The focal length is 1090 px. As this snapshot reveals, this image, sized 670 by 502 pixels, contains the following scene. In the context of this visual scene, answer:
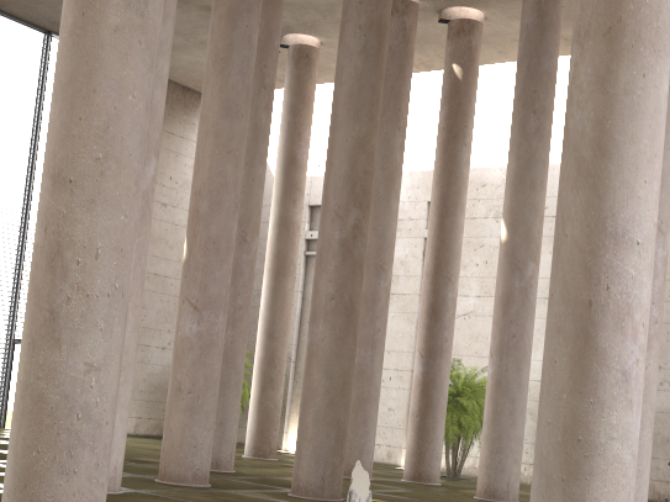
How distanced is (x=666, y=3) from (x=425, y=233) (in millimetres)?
21564

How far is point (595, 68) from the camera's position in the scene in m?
8.83

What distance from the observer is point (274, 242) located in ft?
88.3

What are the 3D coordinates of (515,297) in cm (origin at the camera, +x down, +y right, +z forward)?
(90, 342, 2086)

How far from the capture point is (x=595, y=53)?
8850mm

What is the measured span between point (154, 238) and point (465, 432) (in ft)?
37.2

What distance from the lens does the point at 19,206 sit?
2850cm

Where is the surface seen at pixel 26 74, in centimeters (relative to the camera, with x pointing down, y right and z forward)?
(-454, -797, 2850)

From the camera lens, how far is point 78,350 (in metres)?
8.26

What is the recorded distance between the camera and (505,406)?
67.5ft

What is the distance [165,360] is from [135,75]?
24.4 metres

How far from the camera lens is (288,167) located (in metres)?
27.1

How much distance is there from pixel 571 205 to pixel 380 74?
9.39m

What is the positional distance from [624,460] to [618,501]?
31 cm

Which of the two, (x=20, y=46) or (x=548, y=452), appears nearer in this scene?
(x=548, y=452)

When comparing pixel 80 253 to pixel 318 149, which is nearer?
pixel 80 253

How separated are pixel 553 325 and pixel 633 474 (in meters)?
1.31

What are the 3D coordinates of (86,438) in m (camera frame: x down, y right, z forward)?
(1.43, -1.89, 8.24)

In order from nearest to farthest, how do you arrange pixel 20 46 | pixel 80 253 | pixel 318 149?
1. pixel 80 253
2. pixel 20 46
3. pixel 318 149

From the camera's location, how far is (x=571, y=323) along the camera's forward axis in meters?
8.54

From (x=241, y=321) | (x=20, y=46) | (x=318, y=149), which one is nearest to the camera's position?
(x=241, y=321)

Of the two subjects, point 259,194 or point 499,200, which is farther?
point 499,200

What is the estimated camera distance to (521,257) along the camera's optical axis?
20968 millimetres
